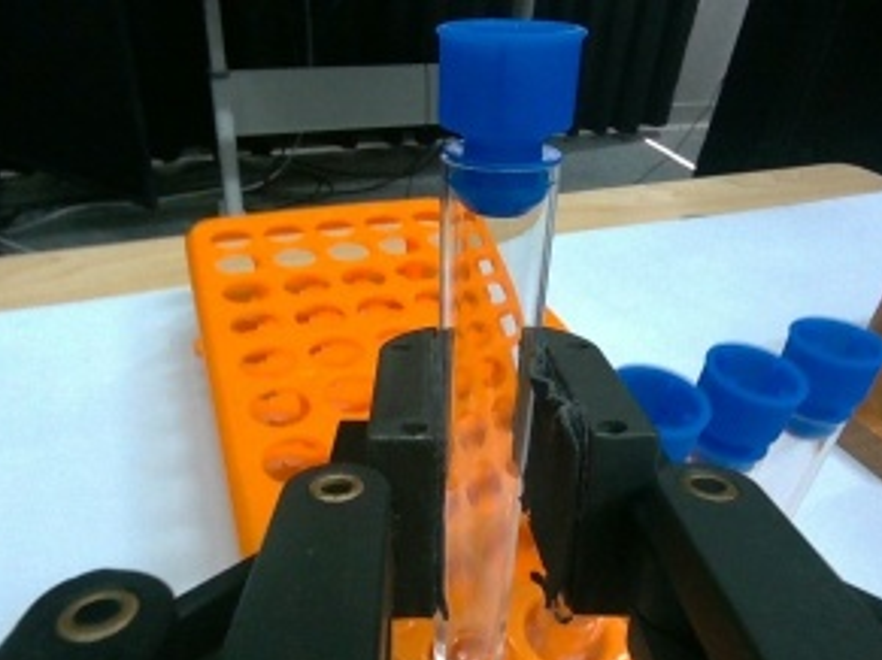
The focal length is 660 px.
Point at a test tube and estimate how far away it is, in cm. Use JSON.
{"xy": [507, 59], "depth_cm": 6.0}
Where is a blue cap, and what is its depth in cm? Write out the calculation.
Position in the image: (835, 349)
Endpoints: (836, 322), (836, 428)
Apparent size = 428 - 322 = 106 px
Physical size ≈ 2.0 cm
Distance from the camera = focal length · physical size / apparent size = 660 · 2.0 / 106 = 12.5 cm
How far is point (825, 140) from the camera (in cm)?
124.1
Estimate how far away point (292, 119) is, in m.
1.61
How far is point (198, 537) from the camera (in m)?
0.21
